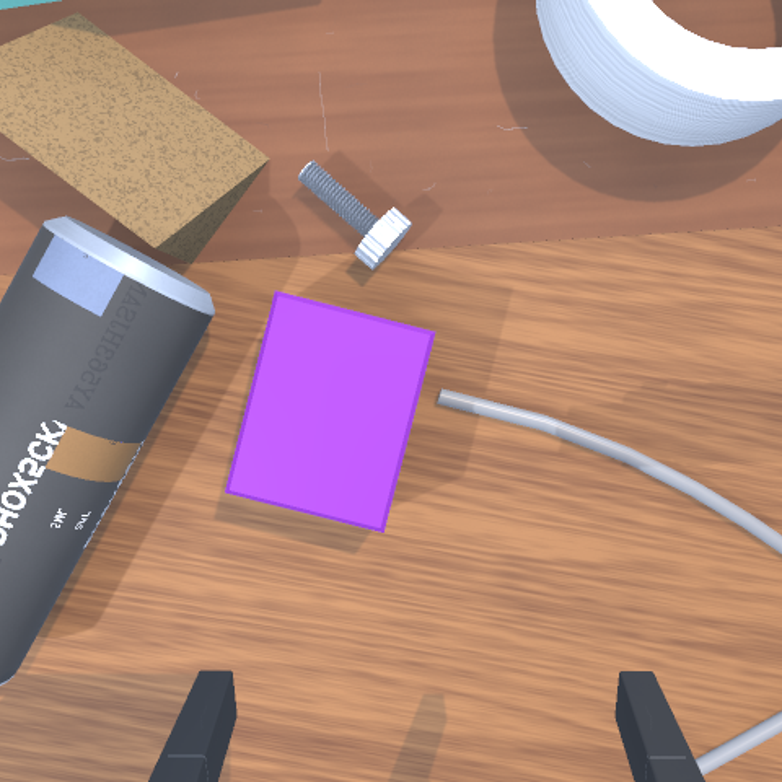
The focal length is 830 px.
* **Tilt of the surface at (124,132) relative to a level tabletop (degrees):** 43 deg
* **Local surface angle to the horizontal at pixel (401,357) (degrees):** 0 deg
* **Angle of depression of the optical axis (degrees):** 87 deg
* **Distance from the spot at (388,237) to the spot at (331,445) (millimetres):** 66 millimeters
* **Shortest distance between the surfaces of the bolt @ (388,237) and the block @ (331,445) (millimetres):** 15 millimeters
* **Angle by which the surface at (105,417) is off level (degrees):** 46 deg
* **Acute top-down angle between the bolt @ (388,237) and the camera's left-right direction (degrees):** 41 deg
